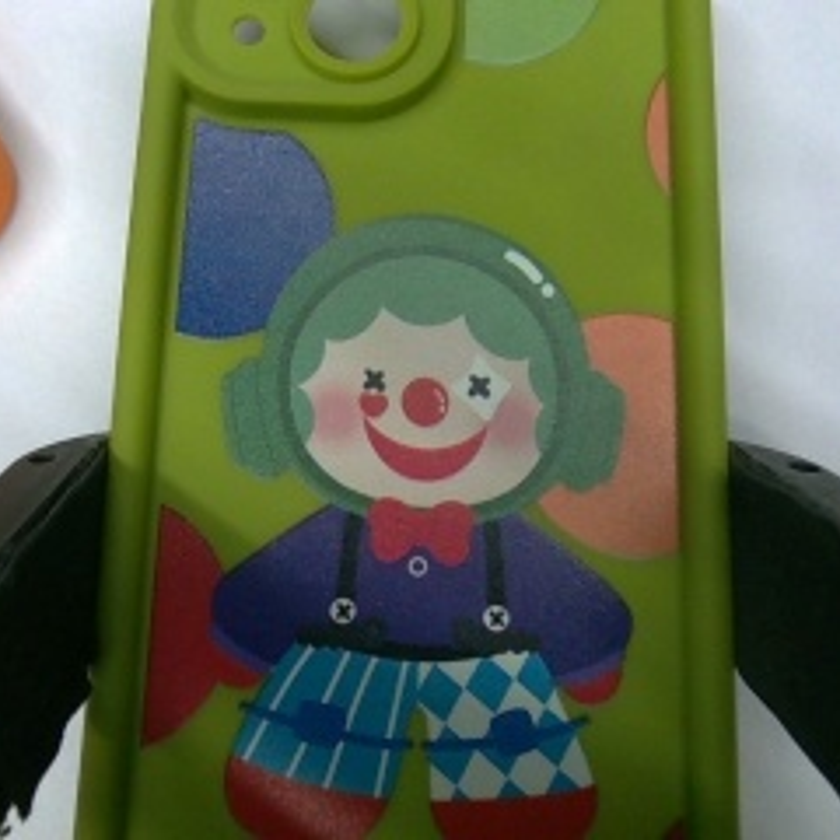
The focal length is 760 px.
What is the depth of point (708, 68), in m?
0.087
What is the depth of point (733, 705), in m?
0.077
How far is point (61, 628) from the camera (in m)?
0.075
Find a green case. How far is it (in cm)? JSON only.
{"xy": [418, 656], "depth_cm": 7.8}
